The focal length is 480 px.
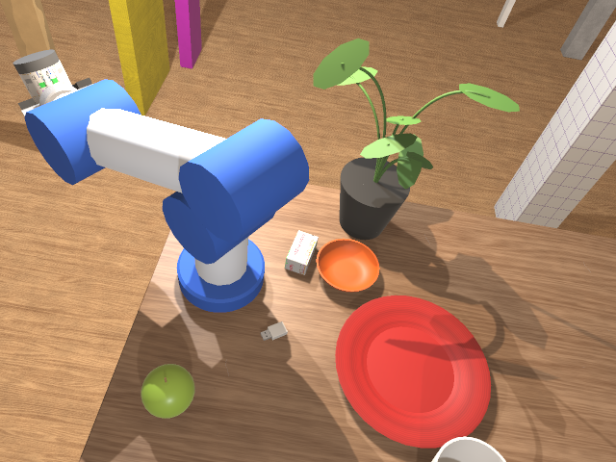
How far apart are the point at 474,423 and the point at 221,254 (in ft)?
1.30

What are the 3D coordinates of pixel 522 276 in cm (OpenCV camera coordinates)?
(36.6, 7.8, 81.2)

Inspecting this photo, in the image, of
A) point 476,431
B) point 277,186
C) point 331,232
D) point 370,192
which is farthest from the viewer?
point 331,232

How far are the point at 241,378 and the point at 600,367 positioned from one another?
1.770ft

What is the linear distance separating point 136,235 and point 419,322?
4.271 ft

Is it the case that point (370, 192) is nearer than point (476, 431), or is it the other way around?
point (476, 431)

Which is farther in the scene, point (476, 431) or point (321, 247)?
point (321, 247)

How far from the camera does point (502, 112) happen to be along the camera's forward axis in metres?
2.56

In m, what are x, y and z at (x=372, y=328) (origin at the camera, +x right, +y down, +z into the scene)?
(0.094, 0.144, 0.701)

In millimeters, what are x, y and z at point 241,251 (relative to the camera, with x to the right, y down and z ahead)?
(-90, 28, 642)

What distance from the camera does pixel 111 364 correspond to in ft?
4.71

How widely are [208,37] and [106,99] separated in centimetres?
226.2

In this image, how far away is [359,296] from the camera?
743mm

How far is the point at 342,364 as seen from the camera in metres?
0.65

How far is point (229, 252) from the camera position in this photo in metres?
0.62

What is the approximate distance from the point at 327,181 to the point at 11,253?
1.21 meters

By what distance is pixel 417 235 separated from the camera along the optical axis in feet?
2.75

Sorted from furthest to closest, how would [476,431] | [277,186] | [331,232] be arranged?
[331,232] > [476,431] > [277,186]

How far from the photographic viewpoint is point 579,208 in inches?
84.84

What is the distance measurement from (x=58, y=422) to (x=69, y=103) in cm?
108.9

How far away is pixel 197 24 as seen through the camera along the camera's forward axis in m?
2.38

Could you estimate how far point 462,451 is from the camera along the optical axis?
541 mm
